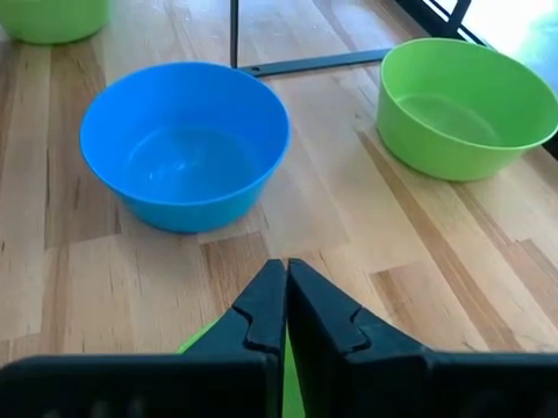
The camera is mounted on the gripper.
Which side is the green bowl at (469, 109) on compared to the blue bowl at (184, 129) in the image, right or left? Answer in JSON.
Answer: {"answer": "right"}
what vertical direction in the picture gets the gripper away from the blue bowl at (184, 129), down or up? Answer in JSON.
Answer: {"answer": "down"}
